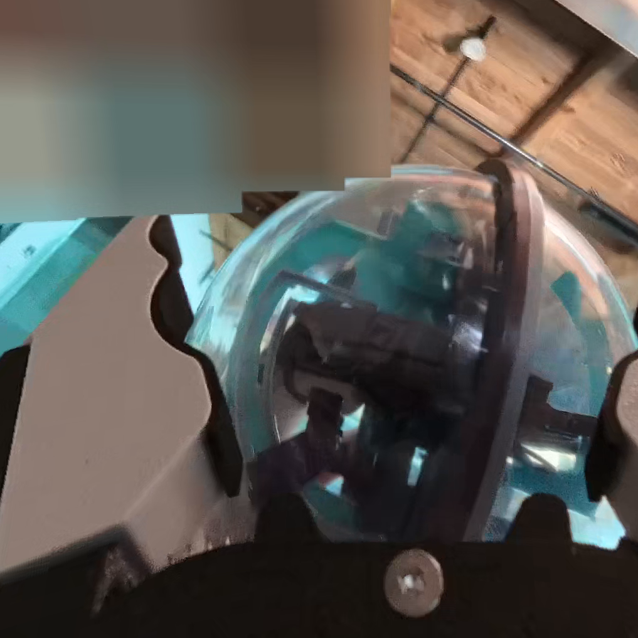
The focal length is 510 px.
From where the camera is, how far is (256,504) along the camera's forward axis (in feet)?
0.394

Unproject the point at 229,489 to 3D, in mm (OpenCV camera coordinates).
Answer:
(-11, 24, 85)

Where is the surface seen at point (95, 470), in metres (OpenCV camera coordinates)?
(-0.026, 0.017, 0.074)

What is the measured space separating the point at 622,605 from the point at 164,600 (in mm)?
44

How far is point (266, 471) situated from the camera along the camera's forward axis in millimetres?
122

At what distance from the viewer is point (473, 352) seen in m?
0.108

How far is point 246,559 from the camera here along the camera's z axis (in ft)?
0.192

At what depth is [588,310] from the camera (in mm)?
117

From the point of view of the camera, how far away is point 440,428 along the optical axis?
0.108 metres

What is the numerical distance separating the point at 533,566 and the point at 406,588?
1.3 centimetres

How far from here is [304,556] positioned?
58 millimetres

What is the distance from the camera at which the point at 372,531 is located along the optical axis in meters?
0.111
